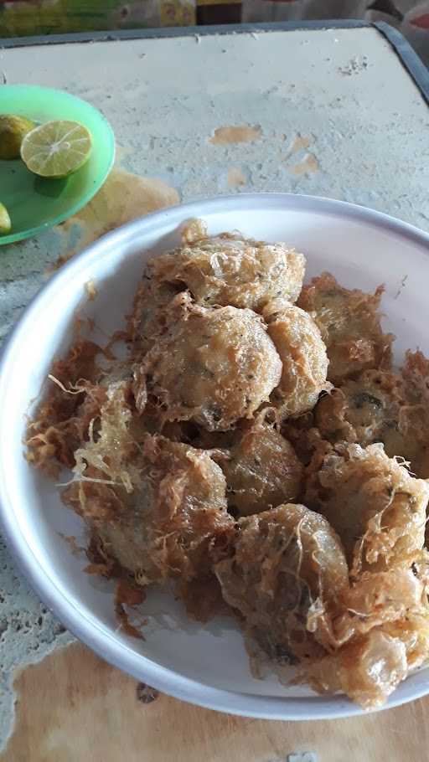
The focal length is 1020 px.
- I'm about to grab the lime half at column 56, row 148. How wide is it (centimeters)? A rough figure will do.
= 4
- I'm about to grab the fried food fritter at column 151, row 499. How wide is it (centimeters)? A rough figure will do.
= 5
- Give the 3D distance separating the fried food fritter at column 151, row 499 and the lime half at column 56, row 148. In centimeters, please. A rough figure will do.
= 24
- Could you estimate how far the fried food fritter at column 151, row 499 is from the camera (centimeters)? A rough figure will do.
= 40
